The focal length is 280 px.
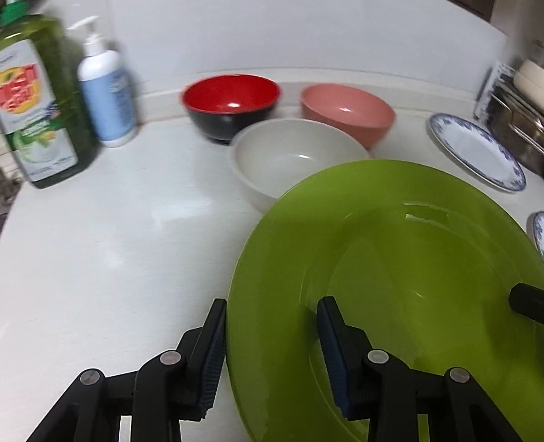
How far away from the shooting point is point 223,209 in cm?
26.1

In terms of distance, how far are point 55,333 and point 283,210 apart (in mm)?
209

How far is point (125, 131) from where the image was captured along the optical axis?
320mm

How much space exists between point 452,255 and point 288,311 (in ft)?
0.397

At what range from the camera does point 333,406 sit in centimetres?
9.4

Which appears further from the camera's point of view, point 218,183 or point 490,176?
point 490,176

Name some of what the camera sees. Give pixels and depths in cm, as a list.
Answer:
- white bowl (291, 162): 28.8 cm
- green plate (404, 289): 14.7 cm

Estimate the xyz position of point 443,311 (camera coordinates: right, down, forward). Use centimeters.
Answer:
(10.4, 5.3, 13.9)

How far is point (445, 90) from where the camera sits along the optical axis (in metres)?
0.448

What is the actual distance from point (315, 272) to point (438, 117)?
1.526ft

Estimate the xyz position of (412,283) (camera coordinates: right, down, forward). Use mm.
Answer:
(84, 37, 149)

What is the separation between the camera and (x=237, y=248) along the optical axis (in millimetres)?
234

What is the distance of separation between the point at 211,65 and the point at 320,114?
179mm

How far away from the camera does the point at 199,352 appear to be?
0.266 feet

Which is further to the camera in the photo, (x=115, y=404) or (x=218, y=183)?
(x=218, y=183)

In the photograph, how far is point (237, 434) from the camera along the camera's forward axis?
0.138m

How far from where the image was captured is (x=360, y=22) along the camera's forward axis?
0.331 m

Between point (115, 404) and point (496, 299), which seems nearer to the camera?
point (115, 404)
